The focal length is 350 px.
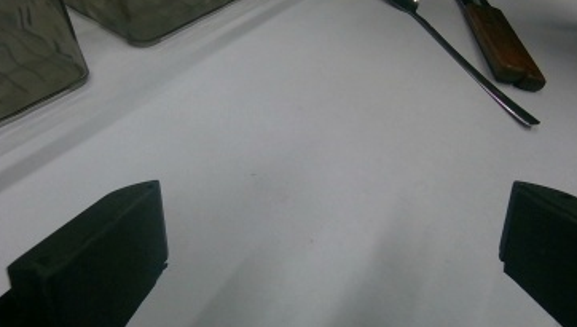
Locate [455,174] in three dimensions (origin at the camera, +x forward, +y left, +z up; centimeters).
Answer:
(17.0, -8.4, -0.6)

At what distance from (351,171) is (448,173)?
0.051m

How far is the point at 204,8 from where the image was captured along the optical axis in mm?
223

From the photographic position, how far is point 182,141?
0.162 metres

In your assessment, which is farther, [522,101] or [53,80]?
[522,101]

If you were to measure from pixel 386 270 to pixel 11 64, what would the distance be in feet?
0.567

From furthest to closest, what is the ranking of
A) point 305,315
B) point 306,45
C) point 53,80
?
point 306,45
point 53,80
point 305,315

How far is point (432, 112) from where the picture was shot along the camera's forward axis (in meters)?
0.199

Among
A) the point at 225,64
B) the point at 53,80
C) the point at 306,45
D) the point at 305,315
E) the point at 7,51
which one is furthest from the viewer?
the point at 306,45

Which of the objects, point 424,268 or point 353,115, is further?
point 353,115

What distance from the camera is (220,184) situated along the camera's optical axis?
15.0cm

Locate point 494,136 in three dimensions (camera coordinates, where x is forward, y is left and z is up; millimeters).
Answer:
(193, -118, 15)

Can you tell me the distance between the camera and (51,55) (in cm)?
15.7

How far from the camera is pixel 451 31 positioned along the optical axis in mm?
264

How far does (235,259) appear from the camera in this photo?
130 millimetres

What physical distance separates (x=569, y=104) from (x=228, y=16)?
0.235 meters

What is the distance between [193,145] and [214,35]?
92mm

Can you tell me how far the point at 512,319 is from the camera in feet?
0.417

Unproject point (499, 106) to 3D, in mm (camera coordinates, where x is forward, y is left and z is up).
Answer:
(211, -132, 36)

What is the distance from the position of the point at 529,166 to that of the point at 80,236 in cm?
20.5

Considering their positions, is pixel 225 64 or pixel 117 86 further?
pixel 225 64

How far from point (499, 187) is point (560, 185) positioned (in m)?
0.036

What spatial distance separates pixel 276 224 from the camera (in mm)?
141
